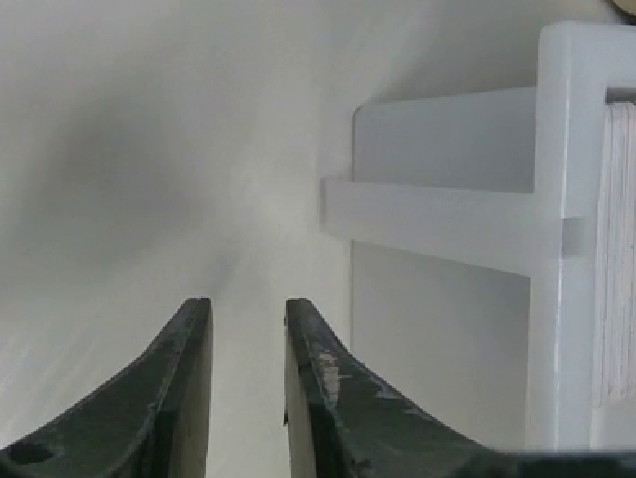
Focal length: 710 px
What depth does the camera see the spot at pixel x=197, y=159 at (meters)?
Roughly 0.166 meters.
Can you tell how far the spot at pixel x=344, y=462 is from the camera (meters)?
Roughly 0.068 meters.
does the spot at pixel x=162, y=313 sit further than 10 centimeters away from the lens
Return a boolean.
True
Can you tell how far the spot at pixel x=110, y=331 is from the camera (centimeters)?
Roughly 16.0 centimeters.
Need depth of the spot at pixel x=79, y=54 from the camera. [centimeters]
Roughly 15.0 centimeters.
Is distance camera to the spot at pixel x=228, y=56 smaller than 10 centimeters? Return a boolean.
False
